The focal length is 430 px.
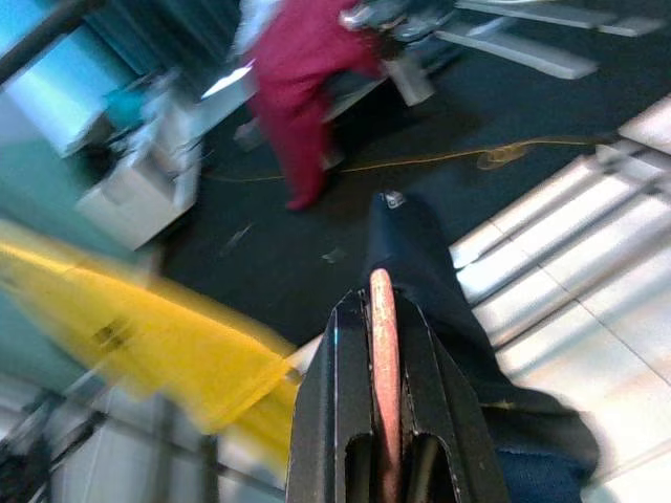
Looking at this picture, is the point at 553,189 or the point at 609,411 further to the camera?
the point at 553,189

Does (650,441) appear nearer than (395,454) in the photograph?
No

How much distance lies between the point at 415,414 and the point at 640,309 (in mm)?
945

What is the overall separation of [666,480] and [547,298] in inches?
13.86

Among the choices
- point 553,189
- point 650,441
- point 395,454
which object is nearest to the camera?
point 395,454

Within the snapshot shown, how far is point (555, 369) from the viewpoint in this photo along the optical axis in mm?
806

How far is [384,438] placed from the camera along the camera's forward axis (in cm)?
6.7

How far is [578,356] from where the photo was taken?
0.80 metres

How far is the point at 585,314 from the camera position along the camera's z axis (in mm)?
843

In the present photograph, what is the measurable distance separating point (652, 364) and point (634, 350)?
0.03m

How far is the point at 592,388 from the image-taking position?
2.510 ft

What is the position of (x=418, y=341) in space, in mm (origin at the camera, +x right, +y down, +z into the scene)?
(17, 19, 83)

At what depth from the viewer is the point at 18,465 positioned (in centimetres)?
88.4

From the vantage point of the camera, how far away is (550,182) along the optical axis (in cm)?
108.2

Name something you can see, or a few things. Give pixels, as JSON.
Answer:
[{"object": "thin reddish hanger", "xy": [382, 346]}]

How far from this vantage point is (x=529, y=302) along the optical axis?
905 millimetres

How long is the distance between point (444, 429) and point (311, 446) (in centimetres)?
2.1

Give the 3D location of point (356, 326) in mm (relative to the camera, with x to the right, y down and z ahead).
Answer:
(5, 16, 86)
